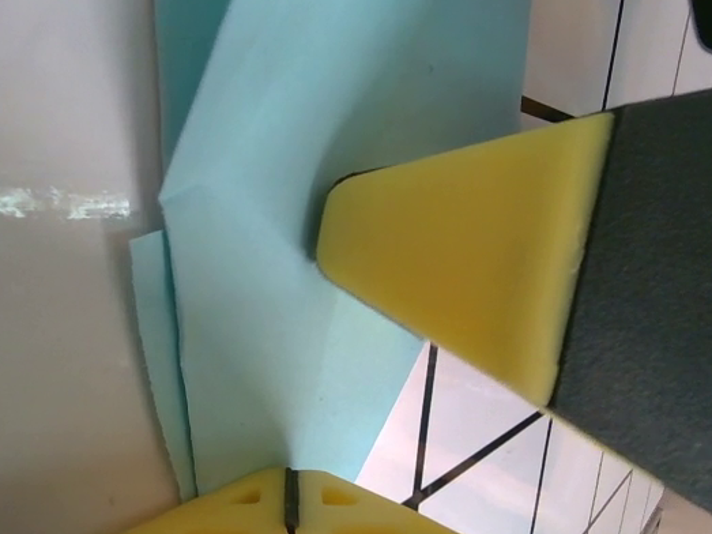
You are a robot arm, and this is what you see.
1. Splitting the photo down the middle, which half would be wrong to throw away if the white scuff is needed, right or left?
Left.
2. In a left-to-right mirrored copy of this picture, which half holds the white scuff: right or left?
Right.
